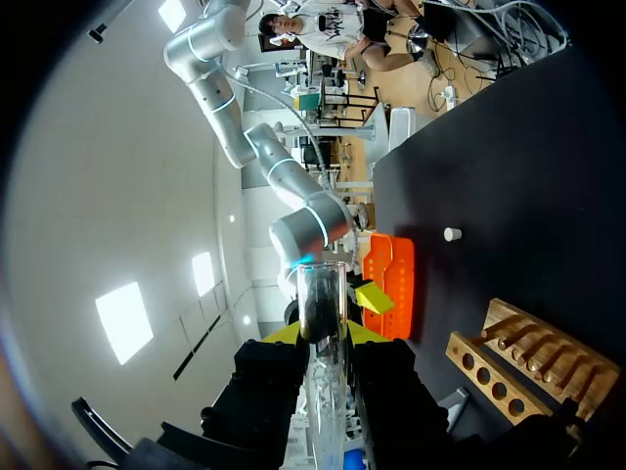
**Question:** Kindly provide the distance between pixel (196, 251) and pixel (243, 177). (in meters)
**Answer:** Somewhere around 3.014 meters.

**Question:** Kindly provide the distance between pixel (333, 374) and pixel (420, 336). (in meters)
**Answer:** Somewhere around 0.428 meters.

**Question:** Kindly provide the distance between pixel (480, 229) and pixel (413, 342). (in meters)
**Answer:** Somewhere around 0.346 meters.

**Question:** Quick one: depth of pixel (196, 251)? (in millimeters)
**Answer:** 2740 millimeters from the camera.

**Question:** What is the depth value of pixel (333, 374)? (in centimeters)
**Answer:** The depth is 9.7 centimeters.

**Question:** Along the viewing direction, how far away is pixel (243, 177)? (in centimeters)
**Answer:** Estimated at 507.2 centimeters.

